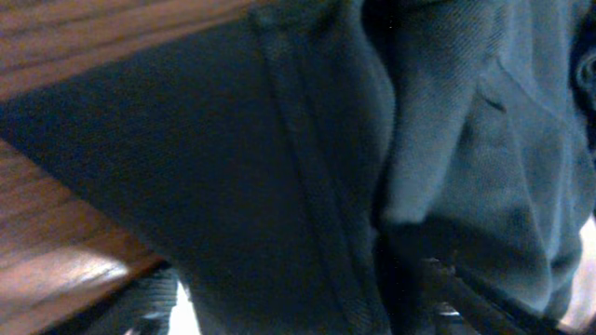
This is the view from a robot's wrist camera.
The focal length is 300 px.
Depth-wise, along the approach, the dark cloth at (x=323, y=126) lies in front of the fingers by 2 centimetres.
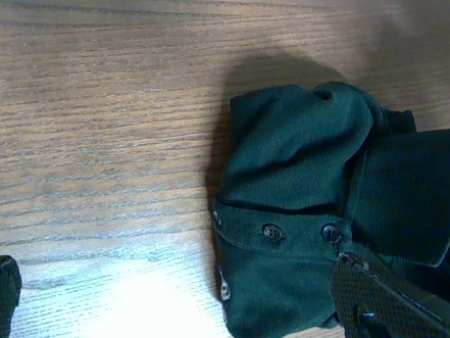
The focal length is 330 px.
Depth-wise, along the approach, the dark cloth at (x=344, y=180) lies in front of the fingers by 13 centimetres.
